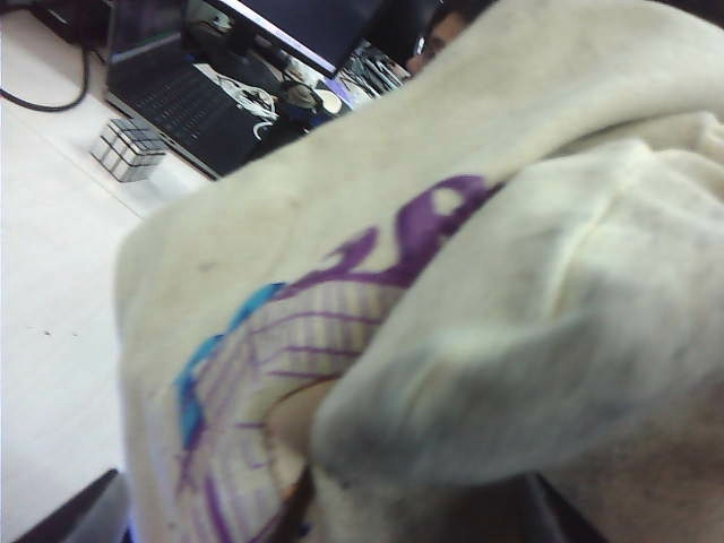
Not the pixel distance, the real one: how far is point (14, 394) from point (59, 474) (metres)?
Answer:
I'd say 0.074 m.
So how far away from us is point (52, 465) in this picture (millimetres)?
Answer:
I'd estimate 385 mm.
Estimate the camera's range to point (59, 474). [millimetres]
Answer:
It's about 384 mm away.
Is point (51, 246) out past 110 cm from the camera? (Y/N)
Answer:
N.
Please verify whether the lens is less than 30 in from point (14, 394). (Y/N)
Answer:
Y.
